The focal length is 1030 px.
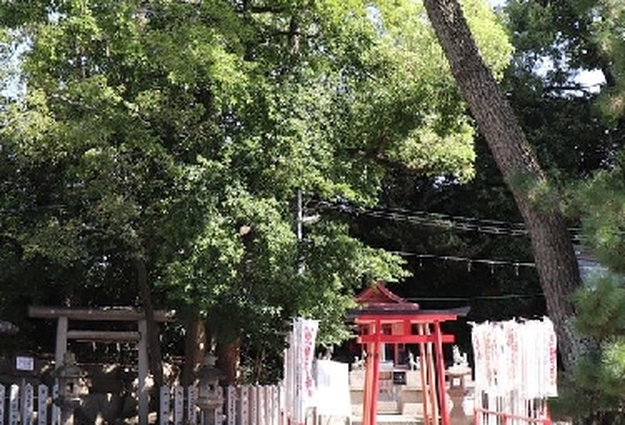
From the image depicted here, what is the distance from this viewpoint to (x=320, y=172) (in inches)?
619

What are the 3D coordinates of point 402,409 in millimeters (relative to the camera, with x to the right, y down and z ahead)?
(1487, 3310, 17980)

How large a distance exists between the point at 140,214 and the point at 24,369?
302cm

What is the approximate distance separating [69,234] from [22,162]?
2126 millimetres

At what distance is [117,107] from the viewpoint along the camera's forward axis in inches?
576

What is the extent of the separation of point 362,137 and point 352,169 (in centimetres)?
79

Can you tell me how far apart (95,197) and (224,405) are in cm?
364

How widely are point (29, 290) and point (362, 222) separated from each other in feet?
34.6

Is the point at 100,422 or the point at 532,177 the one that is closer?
the point at 532,177

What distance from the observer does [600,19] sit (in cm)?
860

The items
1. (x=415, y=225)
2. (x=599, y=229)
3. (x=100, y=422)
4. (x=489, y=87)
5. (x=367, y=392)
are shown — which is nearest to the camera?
(x=599, y=229)

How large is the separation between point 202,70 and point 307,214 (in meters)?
5.29

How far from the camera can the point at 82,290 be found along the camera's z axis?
57.9 feet

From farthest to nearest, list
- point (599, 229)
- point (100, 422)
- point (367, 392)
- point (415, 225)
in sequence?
point (415, 225)
point (100, 422)
point (367, 392)
point (599, 229)

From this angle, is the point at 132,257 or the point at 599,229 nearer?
the point at 599,229

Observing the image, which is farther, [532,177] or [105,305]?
[105,305]

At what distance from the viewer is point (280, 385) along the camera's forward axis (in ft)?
49.5

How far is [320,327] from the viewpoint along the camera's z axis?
15.7 meters

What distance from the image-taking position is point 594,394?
8574 mm

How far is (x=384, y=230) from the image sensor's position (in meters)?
25.2

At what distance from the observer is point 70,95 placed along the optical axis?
14.8 m

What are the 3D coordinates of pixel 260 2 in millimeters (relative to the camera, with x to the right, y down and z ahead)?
(-781, -3195, 15560)

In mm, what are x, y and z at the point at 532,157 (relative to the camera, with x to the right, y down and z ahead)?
(2127, -546, 10374)
